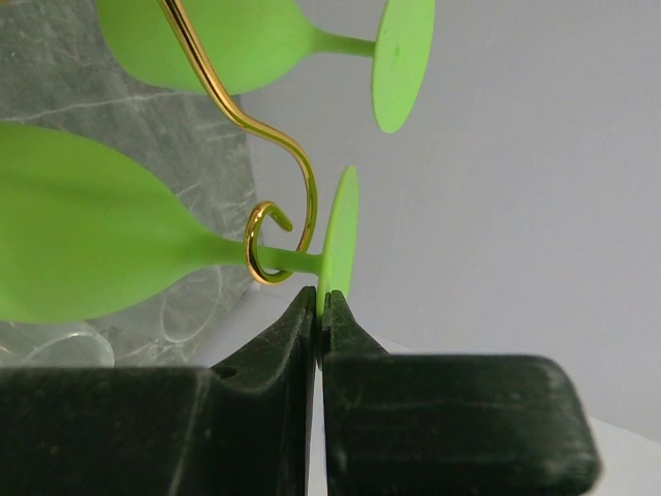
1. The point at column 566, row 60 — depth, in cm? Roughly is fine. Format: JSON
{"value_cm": 35}
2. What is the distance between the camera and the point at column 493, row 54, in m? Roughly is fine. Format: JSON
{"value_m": 0.37}
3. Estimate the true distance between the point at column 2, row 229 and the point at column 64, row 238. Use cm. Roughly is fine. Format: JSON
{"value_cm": 2}
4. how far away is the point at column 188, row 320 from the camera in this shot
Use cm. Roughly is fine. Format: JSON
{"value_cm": 28}
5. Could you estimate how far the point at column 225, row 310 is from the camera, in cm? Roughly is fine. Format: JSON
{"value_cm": 65}
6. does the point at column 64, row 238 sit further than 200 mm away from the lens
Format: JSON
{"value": false}
